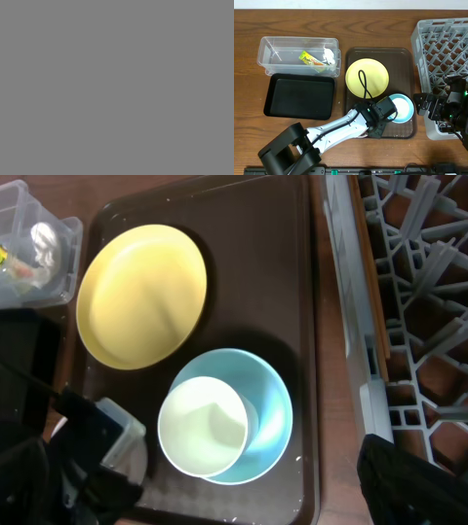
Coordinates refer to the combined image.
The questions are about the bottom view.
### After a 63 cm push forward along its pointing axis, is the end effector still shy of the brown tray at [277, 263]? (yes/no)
no

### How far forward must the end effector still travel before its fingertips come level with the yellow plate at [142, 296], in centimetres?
About 31.9 cm along the axis.

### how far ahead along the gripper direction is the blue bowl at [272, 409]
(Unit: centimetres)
The blue bowl at [272, 409] is 18.4 cm ahead.

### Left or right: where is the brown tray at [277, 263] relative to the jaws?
Pretty sure it's right.

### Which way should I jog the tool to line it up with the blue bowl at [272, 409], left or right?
Easy: right.

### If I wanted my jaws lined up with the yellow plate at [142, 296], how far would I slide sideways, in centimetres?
Maybe 6.9 cm left.

